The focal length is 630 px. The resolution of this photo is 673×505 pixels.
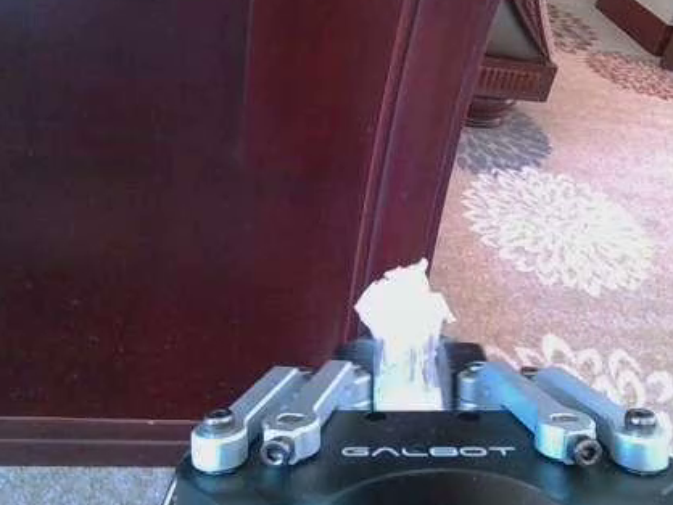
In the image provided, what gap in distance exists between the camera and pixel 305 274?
546mm

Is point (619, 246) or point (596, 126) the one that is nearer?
point (619, 246)

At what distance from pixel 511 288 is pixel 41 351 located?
2.012 feet

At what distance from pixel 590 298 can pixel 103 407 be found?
26.38 inches

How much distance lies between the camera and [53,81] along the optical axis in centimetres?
42.0

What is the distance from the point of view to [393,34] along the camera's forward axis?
0.430 metres

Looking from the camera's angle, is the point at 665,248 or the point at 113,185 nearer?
the point at 113,185

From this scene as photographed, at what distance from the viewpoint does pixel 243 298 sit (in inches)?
21.74

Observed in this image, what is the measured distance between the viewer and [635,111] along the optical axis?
1.398 m

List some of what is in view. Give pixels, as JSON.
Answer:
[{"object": "white crumpled paper scrap", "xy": [403, 325]}]

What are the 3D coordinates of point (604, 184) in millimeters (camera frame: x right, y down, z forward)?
(506, -129, 1152)

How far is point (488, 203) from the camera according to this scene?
3.444 ft

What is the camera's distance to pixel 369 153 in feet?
1.593

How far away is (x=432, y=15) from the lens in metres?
0.421

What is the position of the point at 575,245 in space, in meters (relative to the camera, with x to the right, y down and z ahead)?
(0.389, -0.012, 1.002)

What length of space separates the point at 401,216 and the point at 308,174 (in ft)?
0.288

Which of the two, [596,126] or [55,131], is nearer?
[55,131]

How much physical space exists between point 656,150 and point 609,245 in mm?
404
